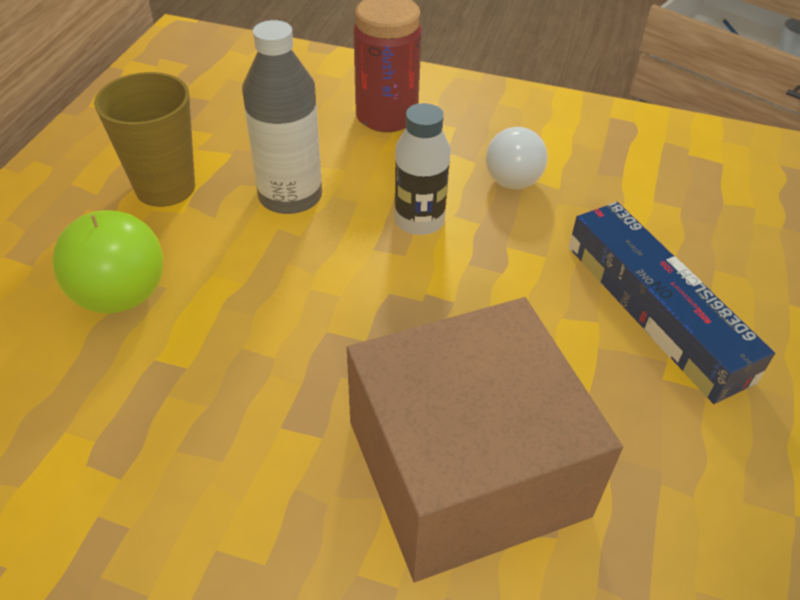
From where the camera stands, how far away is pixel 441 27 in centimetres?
218.5

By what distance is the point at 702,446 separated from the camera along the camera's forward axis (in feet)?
1.81

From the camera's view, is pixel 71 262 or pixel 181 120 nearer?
pixel 71 262

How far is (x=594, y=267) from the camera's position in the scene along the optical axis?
65.8 cm

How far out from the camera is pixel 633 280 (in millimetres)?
614

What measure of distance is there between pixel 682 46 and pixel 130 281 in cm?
135.6

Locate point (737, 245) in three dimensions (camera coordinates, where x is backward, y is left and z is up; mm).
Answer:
(-692, -299, 48)

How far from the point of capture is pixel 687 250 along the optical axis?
0.69 metres

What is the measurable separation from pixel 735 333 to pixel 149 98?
52.5cm

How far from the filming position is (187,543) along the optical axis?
49.6 cm

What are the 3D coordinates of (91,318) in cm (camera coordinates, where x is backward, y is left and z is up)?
(-62.0, 24.5, -1.5)

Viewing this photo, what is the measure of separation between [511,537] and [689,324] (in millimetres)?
214

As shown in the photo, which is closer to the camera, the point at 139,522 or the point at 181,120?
the point at 139,522

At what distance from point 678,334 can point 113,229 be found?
42.9 centimetres

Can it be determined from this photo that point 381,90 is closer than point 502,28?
Yes

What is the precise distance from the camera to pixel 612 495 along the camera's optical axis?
52.5cm

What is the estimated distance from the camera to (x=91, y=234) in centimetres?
57.8
